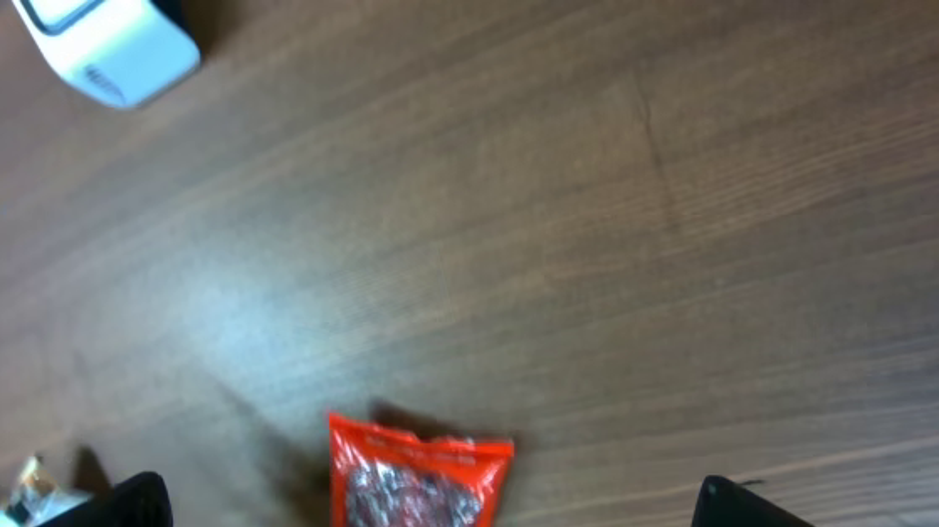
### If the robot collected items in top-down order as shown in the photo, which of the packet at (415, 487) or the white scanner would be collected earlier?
the white scanner

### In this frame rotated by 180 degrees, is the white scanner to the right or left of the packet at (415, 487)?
right

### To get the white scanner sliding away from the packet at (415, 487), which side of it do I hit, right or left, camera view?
right

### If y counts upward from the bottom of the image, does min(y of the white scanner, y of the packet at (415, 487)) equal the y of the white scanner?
no

